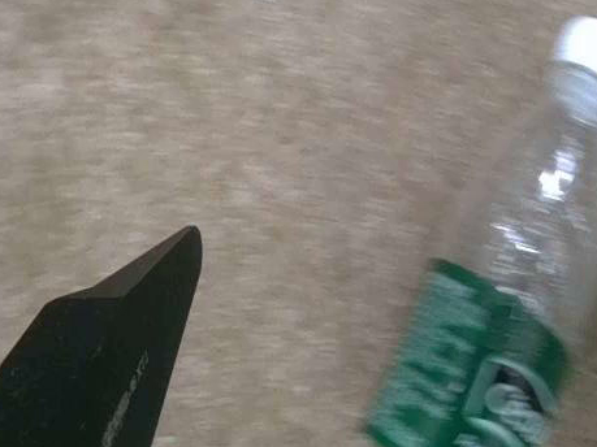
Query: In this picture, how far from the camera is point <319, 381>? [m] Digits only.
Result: 0.264
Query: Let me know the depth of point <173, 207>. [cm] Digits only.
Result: 29.5
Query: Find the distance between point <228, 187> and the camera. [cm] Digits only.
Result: 29.1
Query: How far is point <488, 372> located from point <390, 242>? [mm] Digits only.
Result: 89
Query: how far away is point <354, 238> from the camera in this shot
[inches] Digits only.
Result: 10.7
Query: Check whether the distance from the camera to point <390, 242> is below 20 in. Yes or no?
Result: Yes.
